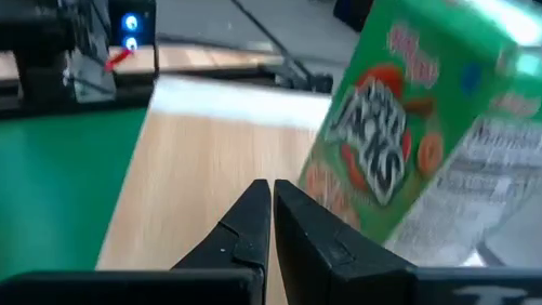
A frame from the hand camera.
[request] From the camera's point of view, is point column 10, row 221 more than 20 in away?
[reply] No.
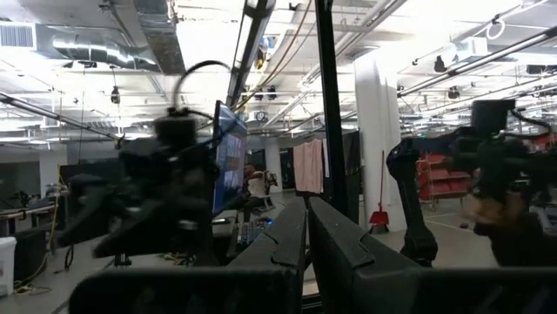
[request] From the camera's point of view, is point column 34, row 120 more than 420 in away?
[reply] No.
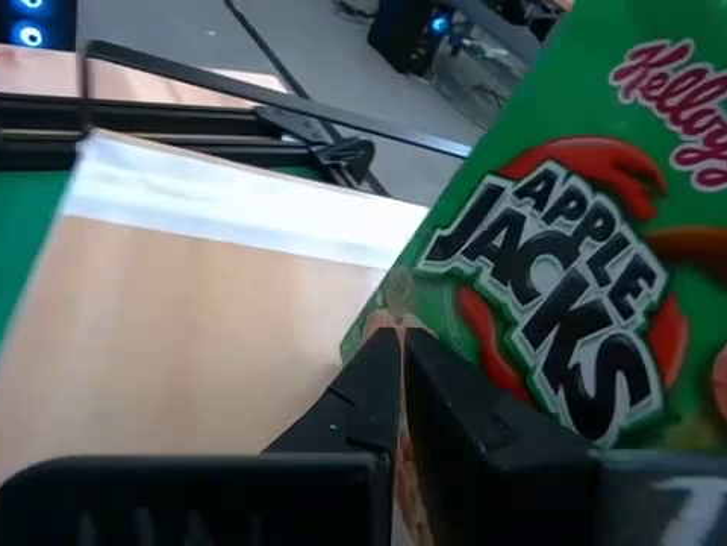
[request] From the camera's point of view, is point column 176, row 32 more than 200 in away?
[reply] No.
